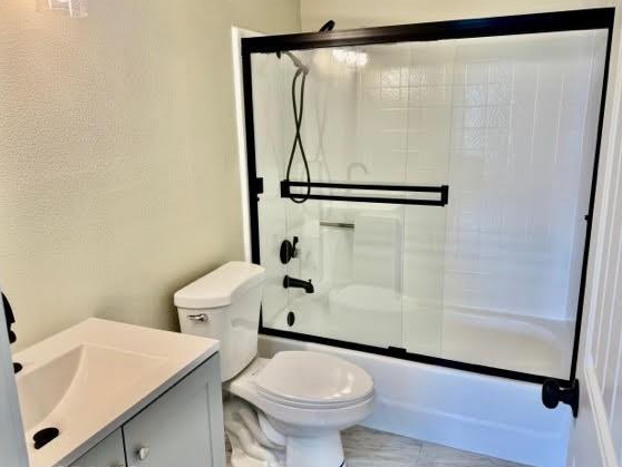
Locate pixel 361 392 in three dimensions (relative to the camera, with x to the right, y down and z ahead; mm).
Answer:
(193, 608, 1833)

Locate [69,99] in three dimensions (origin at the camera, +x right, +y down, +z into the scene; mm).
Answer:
(-741, -411, 1440)

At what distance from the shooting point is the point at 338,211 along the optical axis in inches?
110

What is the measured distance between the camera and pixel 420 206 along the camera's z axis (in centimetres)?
270

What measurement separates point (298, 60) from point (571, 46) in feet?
4.63

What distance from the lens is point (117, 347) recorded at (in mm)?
1360

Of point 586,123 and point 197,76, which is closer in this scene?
point 197,76

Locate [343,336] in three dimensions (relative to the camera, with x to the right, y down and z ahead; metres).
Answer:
(0.17, 0.54, 2.51)

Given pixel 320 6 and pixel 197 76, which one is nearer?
pixel 197 76

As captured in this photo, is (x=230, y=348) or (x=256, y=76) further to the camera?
(x=256, y=76)

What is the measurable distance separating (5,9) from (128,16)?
47cm

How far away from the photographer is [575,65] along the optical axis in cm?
248

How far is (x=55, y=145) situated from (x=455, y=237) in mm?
2231

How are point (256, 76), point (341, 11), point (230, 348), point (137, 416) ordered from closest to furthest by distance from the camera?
point (137, 416) → point (230, 348) → point (256, 76) → point (341, 11)

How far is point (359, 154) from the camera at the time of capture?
2826mm

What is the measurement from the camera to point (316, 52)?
250 centimetres

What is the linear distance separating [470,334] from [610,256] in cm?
203

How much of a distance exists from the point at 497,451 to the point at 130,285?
1717 millimetres

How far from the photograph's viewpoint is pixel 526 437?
2.07m

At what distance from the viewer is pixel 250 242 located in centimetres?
250

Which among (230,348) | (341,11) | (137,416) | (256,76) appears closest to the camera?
(137,416)

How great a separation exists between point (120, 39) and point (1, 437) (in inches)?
58.4

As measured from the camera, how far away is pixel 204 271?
213 cm
